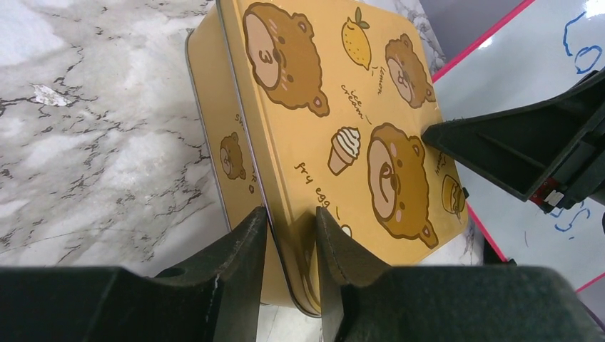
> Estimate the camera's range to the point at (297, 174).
5.8 inches
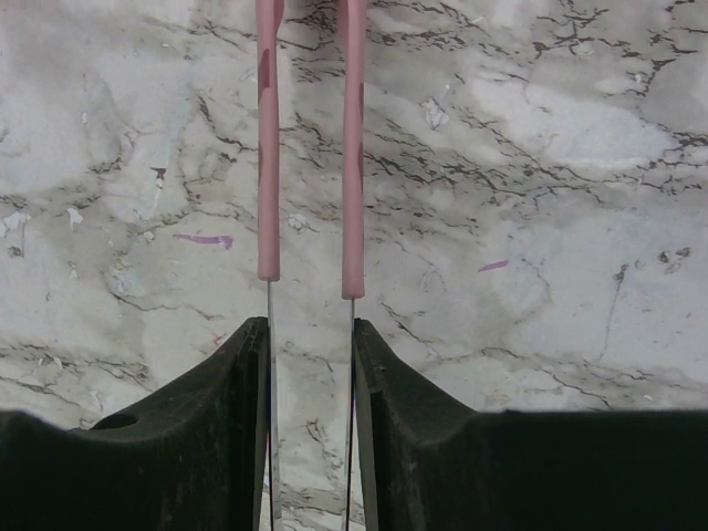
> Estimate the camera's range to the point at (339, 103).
7.3 inches
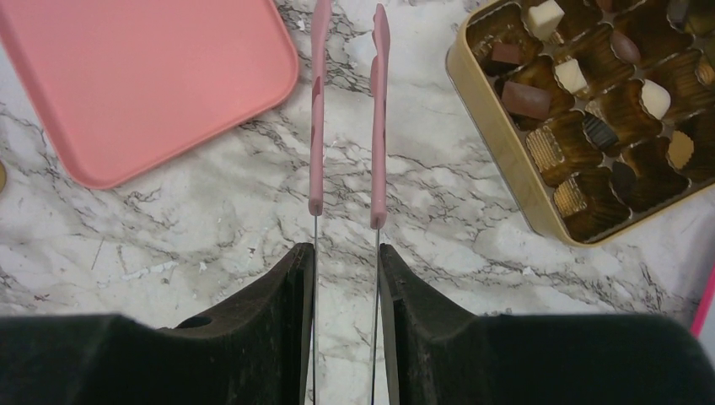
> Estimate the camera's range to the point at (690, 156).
10.6 inches
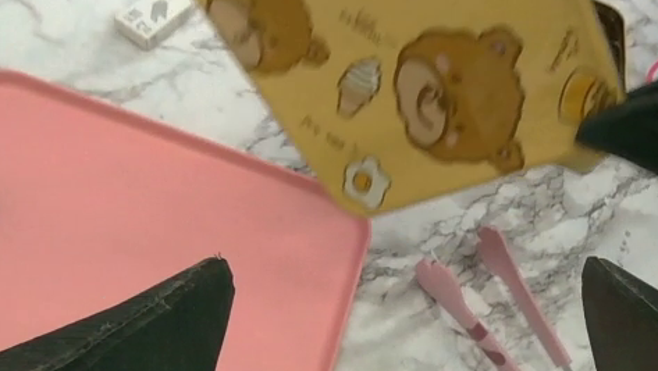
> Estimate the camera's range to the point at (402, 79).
12.4 inches
